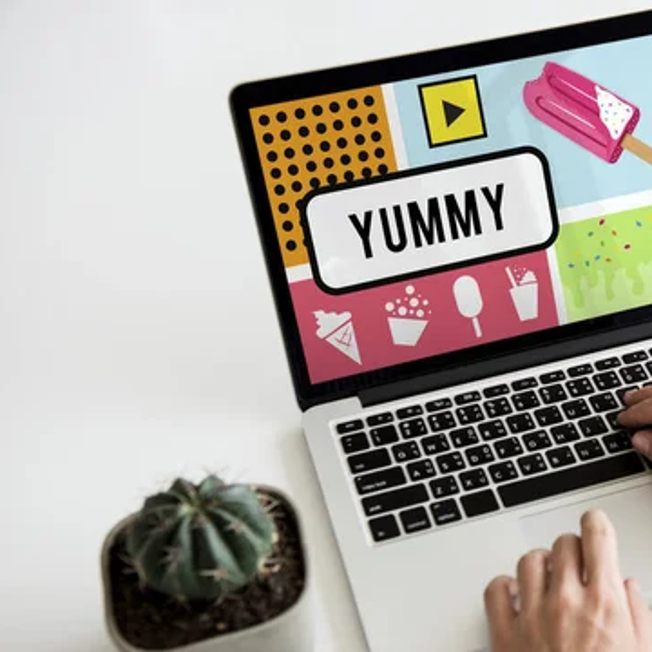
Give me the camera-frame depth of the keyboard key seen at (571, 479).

113.2 cm

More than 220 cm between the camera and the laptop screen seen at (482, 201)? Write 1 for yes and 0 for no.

0

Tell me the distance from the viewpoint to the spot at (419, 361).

120.0 cm

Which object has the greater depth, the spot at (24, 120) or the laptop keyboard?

the spot at (24, 120)

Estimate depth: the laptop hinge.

121.2 cm

